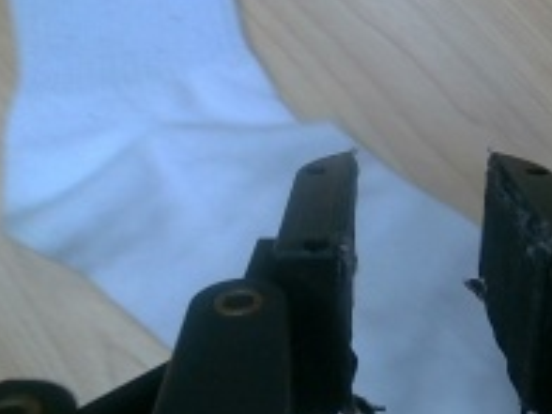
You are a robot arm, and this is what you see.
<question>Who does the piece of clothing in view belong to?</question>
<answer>I can't tell from the photo who owns it.</answer>
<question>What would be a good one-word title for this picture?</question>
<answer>Sock</answer>
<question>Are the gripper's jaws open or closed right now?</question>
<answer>Open, with a gap between them</answer>
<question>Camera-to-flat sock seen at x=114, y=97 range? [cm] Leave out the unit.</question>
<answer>20.2</answer>
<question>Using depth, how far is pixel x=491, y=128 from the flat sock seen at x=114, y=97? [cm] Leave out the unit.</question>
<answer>12.1</answer>
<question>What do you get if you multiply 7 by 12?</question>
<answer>Multiplying 7 by 12 gives 84.</answer>
